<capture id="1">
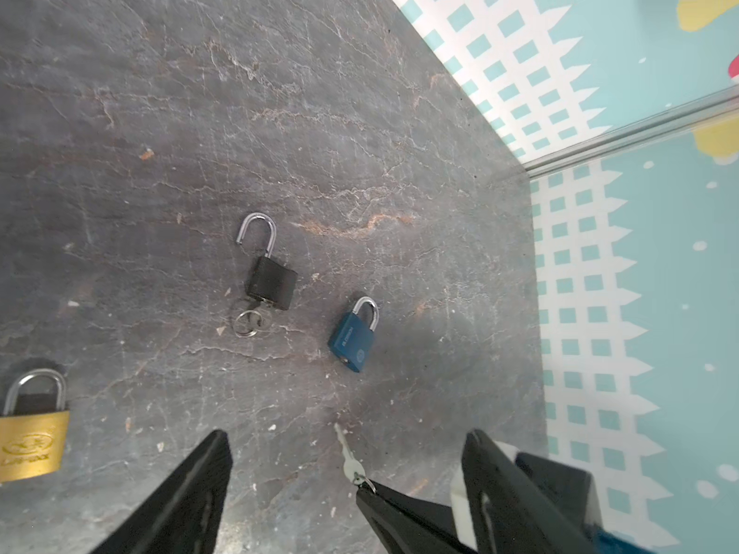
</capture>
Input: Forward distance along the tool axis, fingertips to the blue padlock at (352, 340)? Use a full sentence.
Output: Projected onto the approach axis, the distance from the fingertips to the blue padlock at (352, 340) comes to 15.4cm.
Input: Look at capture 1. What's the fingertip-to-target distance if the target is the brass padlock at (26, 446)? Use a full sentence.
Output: The brass padlock at (26, 446) sits 14.7cm from the gripper's fingertips.
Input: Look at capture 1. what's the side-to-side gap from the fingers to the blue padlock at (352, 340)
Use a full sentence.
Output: The lateral shift required before the jaws line up with the blue padlock at (352, 340) is 0.9cm right.
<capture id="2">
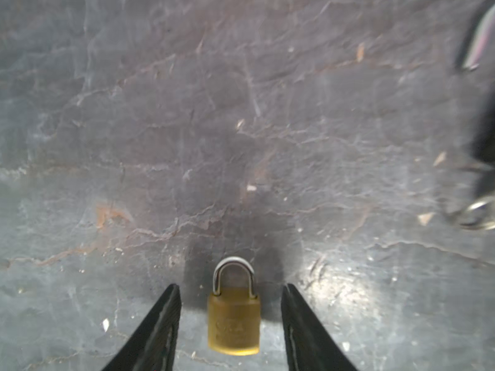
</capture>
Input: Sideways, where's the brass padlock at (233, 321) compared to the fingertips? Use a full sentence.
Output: To be in line with the brass padlock at (233, 321), the fingertips should slide 0.3cm right.
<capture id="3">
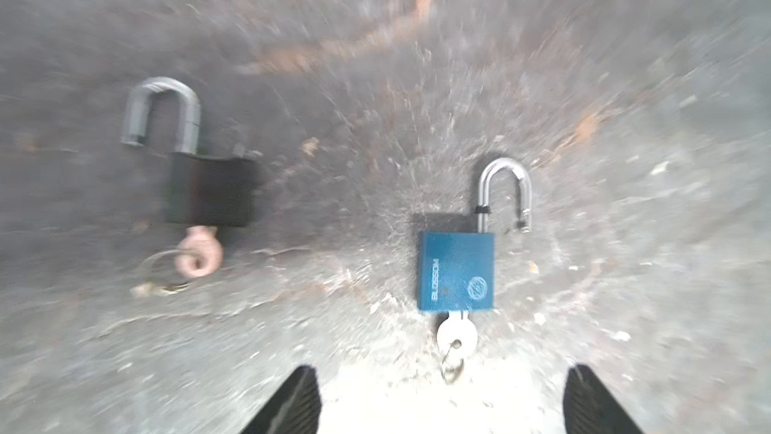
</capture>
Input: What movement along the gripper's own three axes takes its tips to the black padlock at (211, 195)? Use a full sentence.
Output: To touch the black padlock at (211, 195), the robot must shift its gripper 9.5cm left, 0.3cm up and 8.3cm forward.
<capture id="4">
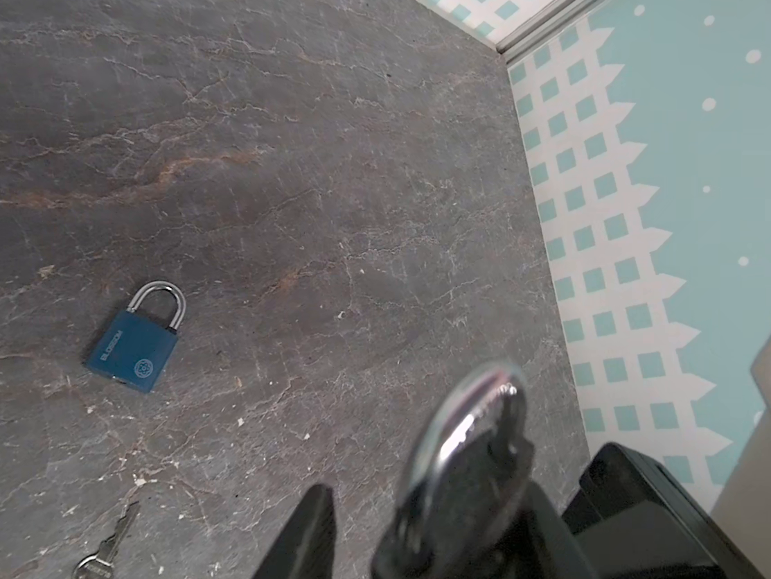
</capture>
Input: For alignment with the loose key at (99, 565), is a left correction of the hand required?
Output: Yes.
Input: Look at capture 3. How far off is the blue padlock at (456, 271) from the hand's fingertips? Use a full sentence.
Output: The blue padlock at (456, 271) lies roughly 9.2cm from the fingertips.
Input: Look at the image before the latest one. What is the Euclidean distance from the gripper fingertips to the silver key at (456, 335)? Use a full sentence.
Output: Measured at the fingertips, my distance to the silver key at (456, 335) is 10.6cm.
